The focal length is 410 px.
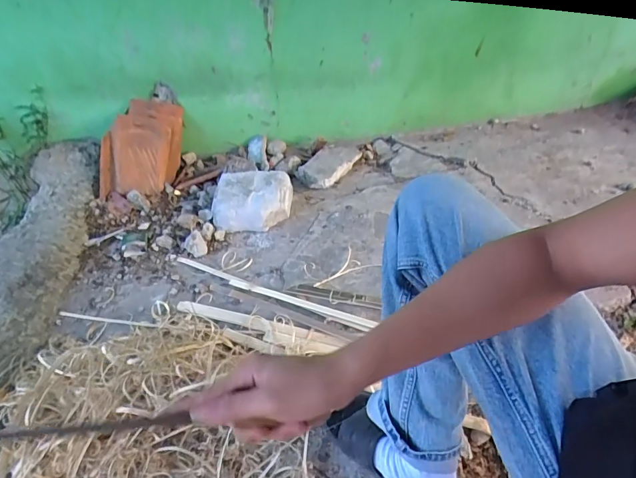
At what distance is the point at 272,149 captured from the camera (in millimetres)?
1566

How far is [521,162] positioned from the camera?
133.3 centimetres

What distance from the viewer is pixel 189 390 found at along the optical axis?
751 millimetres

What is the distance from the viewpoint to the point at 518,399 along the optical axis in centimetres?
40.0

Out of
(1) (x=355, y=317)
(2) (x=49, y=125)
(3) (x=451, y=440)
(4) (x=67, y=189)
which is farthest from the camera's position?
(2) (x=49, y=125)

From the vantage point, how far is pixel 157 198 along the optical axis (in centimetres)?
143.0

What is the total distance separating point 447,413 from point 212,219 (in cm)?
95.6

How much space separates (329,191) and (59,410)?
0.94 meters

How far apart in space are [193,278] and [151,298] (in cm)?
12.2

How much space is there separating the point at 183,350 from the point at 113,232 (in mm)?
673

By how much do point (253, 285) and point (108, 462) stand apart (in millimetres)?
486

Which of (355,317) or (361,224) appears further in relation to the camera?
(361,224)

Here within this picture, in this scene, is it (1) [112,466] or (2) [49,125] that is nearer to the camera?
(1) [112,466]

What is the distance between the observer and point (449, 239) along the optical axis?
472 millimetres

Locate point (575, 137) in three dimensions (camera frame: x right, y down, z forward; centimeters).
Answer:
(87.9, -34.5, 139.8)

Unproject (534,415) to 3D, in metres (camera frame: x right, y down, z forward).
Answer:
(0.205, 0.167, 0.388)

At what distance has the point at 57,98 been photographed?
59.51 inches

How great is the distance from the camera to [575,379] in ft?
1.31

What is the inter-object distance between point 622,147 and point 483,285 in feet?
4.32

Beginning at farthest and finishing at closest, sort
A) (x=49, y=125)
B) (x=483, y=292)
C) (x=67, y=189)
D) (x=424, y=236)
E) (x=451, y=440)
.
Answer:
(x=49, y=125) → (x=67, y=189) → (x=451, y=440) → (x=424, y=236) → (x=483, y=292)

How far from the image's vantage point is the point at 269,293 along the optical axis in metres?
1.04

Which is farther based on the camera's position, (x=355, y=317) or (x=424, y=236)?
(x=355, y=317)

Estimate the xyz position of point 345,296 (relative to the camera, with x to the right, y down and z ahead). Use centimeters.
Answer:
(6.6, 14.0, 100.2)
